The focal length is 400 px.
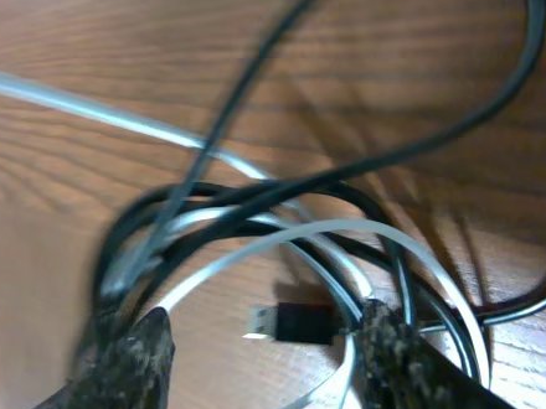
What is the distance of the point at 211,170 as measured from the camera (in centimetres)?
18.7

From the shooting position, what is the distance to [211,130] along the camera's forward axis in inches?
7.32

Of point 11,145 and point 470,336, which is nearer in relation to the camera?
point 470,336

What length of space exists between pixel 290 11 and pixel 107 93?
0.13 m

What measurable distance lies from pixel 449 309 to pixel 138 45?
0.20m

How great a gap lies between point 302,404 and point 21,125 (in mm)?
279

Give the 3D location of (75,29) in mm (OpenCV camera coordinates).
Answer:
(-127, -112, 249)

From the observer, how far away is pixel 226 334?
185 millimetres

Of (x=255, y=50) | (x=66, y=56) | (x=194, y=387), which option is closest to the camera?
(x=255, y=50)

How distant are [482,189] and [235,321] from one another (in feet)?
0.38

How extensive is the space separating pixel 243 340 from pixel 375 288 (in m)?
0.07

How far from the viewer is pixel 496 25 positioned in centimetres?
12.1

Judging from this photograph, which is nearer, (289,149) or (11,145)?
(289,149)

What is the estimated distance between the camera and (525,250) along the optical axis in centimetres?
11.9

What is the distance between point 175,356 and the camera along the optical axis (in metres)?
0.21

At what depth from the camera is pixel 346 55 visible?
0.15m

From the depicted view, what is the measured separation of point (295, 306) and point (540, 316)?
0.255 feet

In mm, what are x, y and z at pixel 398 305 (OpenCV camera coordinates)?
(43, 34, 139)

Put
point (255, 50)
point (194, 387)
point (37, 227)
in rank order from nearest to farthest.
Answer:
point (255, 50) → point (194, 387) → point (37, 227)

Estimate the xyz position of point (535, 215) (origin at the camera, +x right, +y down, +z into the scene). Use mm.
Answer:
(75, 3, 118)

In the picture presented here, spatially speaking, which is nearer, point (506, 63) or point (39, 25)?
point (506, 63)

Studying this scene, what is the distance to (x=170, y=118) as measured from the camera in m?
0.20

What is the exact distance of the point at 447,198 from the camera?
13.1cm
